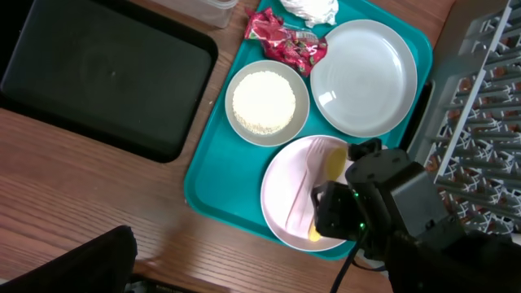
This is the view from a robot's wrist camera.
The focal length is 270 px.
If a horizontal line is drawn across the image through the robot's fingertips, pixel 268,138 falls above it.
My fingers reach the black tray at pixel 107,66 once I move 0.220 meters left, 0.011 meters up and 0.317 meters forward.
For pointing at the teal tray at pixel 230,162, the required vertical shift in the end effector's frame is down.
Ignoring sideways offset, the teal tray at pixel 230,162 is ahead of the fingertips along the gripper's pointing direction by 0.288 meters.
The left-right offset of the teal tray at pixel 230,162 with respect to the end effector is 0.047 meters left.
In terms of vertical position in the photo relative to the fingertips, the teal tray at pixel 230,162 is further up.
